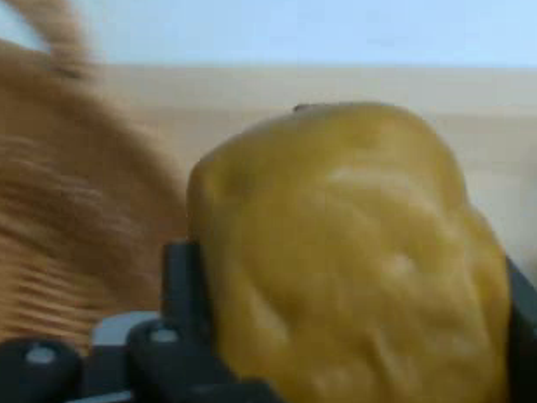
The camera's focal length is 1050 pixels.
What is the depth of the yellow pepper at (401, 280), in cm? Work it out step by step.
Physical size ≈ 4.3 cm
Endpoints: (207, 280), (508, 280)
Size in pixels = 508 - 207 = 301 px
Distance = focal length × physical size / size in pixels = 1050 × 4.3 / 301 = 15.0 cm
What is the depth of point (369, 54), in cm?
44.1
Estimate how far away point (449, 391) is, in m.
0.144
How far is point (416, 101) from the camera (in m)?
0.429
